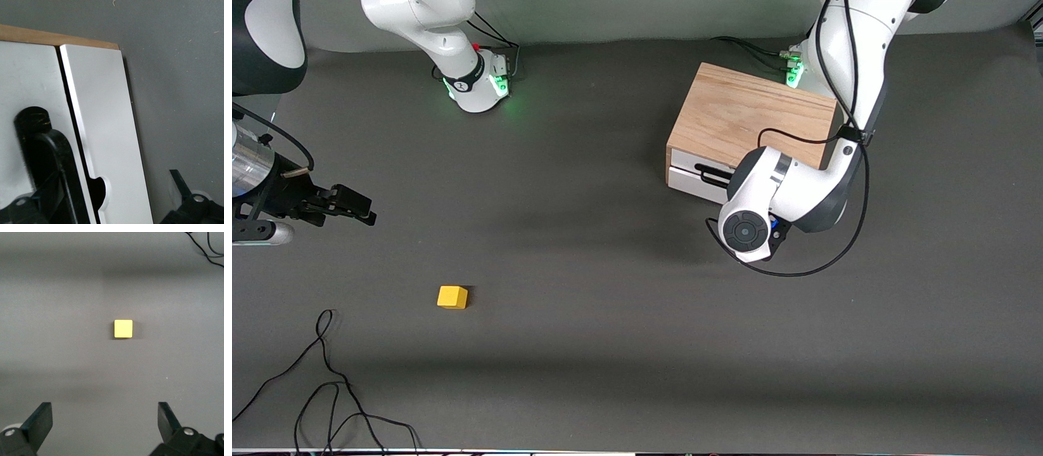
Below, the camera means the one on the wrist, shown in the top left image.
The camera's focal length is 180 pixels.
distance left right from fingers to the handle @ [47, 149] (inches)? left 2.1in
